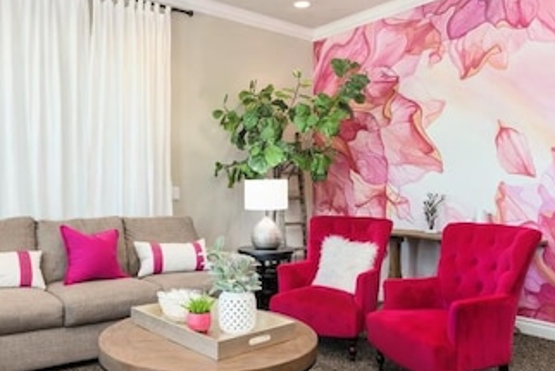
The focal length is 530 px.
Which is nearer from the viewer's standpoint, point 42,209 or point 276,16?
point 42,209

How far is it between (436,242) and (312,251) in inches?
50.3

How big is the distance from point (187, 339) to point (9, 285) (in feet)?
5.60

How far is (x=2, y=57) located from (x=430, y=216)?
149 inches

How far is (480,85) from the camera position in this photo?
15.0 ft

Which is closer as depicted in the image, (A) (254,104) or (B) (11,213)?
(B) (11,213)

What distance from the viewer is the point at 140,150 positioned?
14.8ft

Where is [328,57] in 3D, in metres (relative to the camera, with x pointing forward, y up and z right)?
(5.92, 1.42, 0.56)

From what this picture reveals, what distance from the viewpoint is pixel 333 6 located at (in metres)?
5.25

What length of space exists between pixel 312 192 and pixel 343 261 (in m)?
2.22

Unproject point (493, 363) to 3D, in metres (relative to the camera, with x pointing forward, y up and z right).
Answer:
(2.90, -0.95, 1.15)

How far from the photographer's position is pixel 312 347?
88.0 inches

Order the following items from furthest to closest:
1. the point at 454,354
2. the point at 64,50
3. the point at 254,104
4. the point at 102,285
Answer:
the point at 254,104, the point at 64,50, the point at 102,285, the point at 454,354

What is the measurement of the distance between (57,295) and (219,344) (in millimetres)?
1606

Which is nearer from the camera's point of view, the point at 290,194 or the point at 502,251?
the point at 502,251

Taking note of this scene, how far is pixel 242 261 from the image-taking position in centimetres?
233

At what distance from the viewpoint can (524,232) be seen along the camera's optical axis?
10.0 feet

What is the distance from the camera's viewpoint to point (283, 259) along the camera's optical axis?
4.47 meters

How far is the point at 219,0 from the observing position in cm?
504

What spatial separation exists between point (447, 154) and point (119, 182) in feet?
9.45

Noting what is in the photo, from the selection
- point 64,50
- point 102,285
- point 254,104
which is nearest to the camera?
point 102,285

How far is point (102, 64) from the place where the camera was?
14.1ft

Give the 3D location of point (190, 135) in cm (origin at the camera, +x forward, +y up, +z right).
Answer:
(504, 48, -85)
